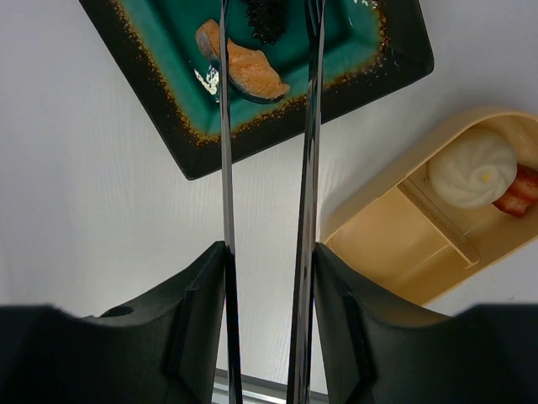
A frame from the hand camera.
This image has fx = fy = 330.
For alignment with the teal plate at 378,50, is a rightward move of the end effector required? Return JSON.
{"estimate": true}
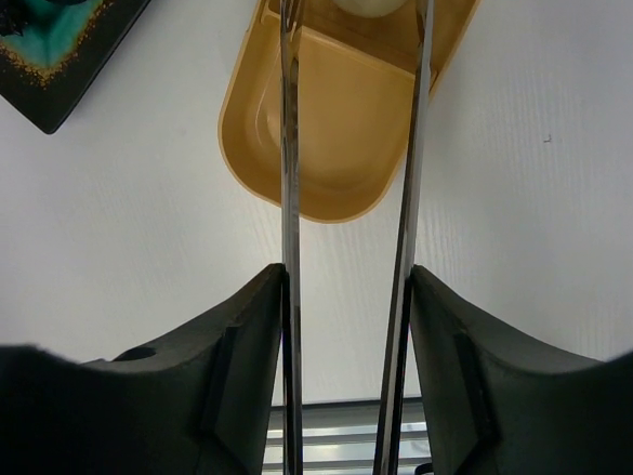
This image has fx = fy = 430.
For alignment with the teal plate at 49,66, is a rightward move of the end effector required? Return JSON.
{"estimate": false}
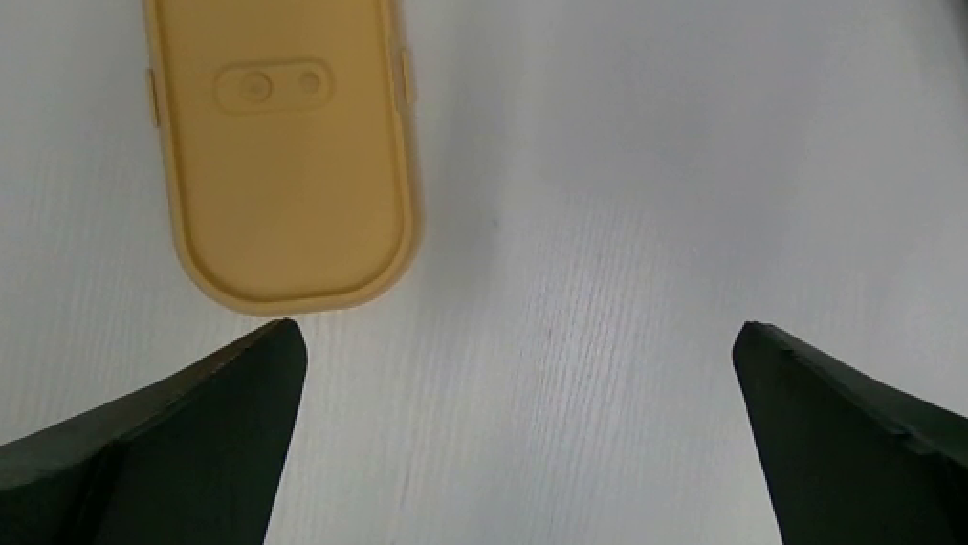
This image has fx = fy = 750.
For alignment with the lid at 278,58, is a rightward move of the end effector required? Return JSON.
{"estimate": false}
